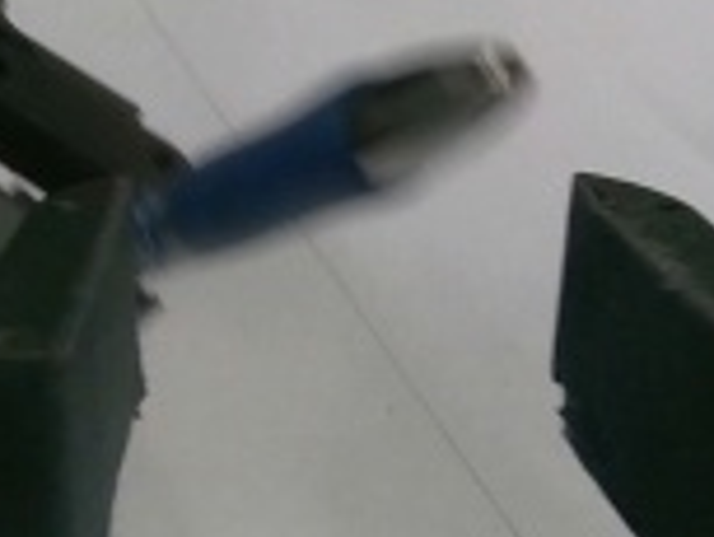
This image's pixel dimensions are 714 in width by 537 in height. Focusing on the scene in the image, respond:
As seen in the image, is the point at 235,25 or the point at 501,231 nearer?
the point at 501,231

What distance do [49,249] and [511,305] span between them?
185 millimetres

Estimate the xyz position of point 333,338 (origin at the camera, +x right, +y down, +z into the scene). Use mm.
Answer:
(-6, 17, 252)

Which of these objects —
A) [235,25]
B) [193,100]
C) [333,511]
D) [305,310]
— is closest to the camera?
[333,511]

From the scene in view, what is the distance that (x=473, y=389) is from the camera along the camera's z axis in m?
0.244

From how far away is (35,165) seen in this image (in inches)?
5.77

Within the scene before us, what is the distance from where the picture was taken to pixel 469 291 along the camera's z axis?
0.861 feet

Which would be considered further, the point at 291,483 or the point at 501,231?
the point at 501,231

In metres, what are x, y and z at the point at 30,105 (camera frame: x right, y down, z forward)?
(-0.047, -0.023, 0.140)

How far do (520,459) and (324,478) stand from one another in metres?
0.044

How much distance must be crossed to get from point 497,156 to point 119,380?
0.218 m

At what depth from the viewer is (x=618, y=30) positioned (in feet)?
1.092

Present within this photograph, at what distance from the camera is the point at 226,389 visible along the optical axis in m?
0.242

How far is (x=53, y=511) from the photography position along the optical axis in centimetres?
7.2

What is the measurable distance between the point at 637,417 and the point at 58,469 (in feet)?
0.157

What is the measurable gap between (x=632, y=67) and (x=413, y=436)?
0.150 meters

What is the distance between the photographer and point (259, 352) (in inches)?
9.81

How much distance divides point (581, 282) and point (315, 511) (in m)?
0.139

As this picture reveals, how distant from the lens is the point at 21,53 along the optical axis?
0.467ft

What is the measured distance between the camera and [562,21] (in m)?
0.336

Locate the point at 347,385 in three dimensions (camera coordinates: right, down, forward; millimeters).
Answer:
(-3, 27, 244)

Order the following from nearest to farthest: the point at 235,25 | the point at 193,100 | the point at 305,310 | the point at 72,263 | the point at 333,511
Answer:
1. the point at 72,263
2. the point at 333,511
3. the point at 305,310
4. the point at 193,100
5. the point at 235,25

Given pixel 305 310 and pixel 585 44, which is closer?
pixel 305 310
